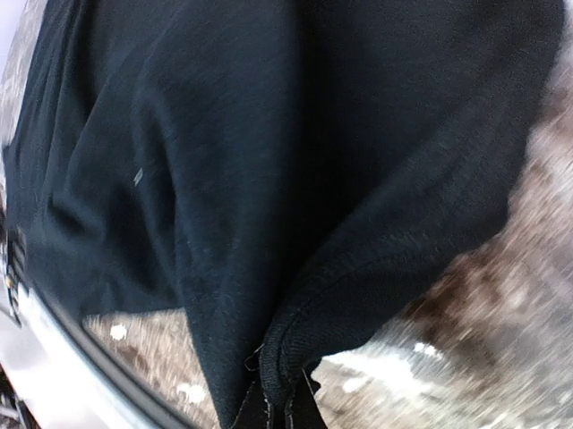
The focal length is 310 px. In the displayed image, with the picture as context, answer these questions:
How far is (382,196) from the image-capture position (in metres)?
0.115

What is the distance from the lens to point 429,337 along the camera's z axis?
11.9 cm

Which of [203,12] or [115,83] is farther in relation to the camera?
[115,83]

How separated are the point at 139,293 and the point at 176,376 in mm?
66

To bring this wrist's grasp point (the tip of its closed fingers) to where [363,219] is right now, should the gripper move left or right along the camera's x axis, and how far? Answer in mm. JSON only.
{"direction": "right", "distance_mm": 33}

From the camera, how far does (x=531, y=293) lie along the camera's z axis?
0.321ft

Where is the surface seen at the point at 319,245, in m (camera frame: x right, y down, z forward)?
(0.017, 0.013, 0.128)

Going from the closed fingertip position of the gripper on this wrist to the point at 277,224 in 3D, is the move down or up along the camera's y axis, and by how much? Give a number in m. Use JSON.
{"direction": "up", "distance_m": 0.048}

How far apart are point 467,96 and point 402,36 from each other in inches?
1.47

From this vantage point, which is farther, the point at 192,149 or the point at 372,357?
the point at 192,149

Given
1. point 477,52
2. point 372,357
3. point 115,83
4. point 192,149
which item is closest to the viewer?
point 477,52

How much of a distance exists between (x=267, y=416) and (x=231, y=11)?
0.169 metres

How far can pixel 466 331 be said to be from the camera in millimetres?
111

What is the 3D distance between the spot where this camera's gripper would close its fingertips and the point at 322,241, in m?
0.057

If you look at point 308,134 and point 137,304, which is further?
point 137,304

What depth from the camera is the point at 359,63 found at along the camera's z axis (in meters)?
0.119

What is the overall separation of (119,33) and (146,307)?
215mm

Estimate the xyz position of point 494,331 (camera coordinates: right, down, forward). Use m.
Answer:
(0.095, 0.051, 0.105)

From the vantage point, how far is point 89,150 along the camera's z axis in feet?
0.674

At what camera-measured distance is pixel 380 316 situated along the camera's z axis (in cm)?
11.6

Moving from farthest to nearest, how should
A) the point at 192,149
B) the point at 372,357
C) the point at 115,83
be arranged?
the point at 115,83 > the point at 192,149 > the point at 372,357

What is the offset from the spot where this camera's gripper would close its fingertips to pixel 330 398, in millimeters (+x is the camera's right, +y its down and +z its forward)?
(27, 45, 47)

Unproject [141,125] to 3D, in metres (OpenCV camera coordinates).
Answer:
(-0.084, -0.055, 0.169)

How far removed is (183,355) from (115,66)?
219 mm

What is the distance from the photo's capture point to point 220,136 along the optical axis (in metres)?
0.147

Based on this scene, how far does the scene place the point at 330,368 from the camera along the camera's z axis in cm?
14.0

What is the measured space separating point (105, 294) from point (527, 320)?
274 mm
